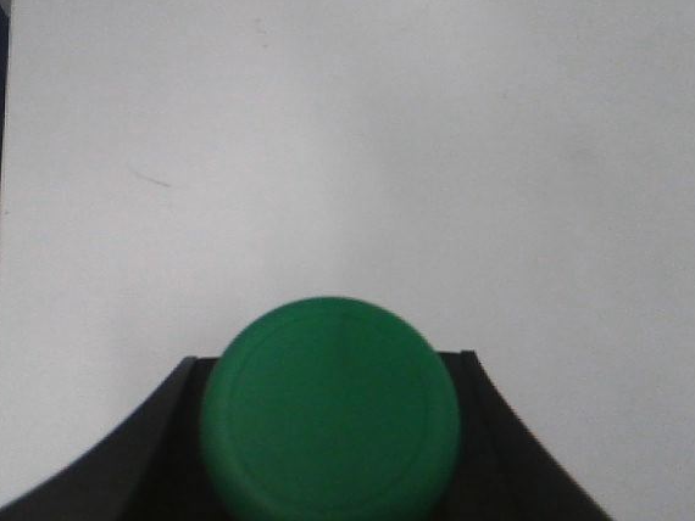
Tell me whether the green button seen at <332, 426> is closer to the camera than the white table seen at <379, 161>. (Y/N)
Y
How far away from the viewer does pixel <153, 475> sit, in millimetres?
Approximately 78 mm.
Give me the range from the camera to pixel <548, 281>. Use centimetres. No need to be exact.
Looks like 19 cm.
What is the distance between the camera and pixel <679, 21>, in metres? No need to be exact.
Maybe 0.24 m.
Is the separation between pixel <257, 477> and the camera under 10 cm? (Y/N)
Y
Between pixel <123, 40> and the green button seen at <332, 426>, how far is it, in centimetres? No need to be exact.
Best guess: 20 cm.
